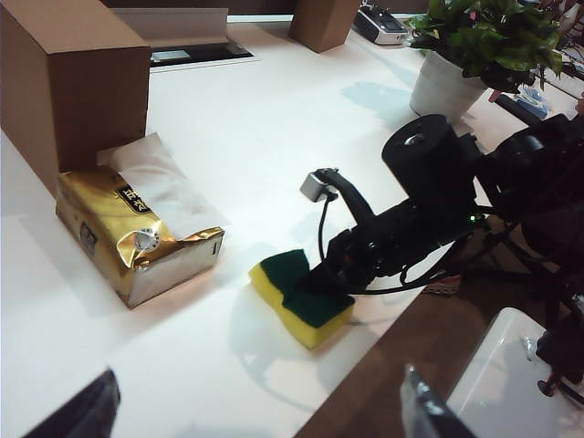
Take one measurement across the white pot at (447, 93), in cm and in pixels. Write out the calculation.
Actual size ≈ 12.8 cm
Edge pixels: (418, 78), (469, 108)
Size in the image = sqrt((469 - 418)^2 + (108 - 78)^2) = 59 px
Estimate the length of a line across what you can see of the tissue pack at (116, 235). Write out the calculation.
Actual size ≈ 14.8 cm
Edge pixels: (57, 204), (191, 276)
Size in the image = sqrt((191 - 57)^2 + (276 - 204)^2) = 152 px
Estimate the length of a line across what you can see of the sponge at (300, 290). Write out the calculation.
Actual size ≈ 10.1 cm
Edge pixels: (271, 256), (334, 331)
Size in the image = sqrt((334 - 271)^2 + (331 - 256)^2) = 98 px
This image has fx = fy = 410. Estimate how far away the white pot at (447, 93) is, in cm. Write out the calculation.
Distance = focal length * actual size / size in the image = 410 * 12.8 / 59 = 88.9 cm
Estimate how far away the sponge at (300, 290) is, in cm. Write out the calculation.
Distance = focal length * actual size / size in the image = 410 * 10.1 / 98 = 42.3 cm
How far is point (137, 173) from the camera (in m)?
0.41
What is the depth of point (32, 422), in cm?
29.3
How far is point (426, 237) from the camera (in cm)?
37.8
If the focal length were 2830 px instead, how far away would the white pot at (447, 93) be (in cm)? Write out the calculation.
Distance = focal length * actual size / size in the image = 2830 * 12.8 / 59 = 614.0 cm
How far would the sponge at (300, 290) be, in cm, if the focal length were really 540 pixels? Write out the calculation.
Distance = focal length * actual size / size in the image = 540 * 10.1 / 98 = 55.7 cm
